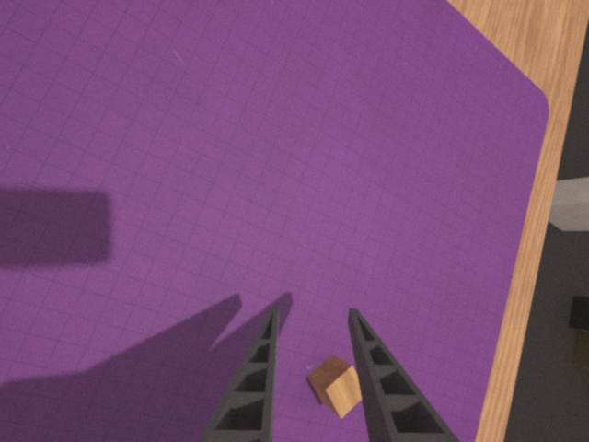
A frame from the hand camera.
Should the end effector go left or right so it's aligned with the cube? Reply in plain English.
The answer is right.
What is the projected distance from the fingertips to the spot at [168, 36] along the approach direction? Roughly is fine. Reply in plain English.
Close to 2 in.
Is the spot at [230, 234] right of the gripper or left of it? Reply in plain English.
Left!
Where along the depth axis is the cube, counting from the camera? Roughly is fine. Reply in plain English.
Looks like 7 in.
Would the hand remain short of the spot at [290, 301] following a 0.8 in forward move along its axis?
yes
Estimate the camera's range to the spot at [230, 234]. Roughly is fine. Reply in plain English.
6 in from the camera.
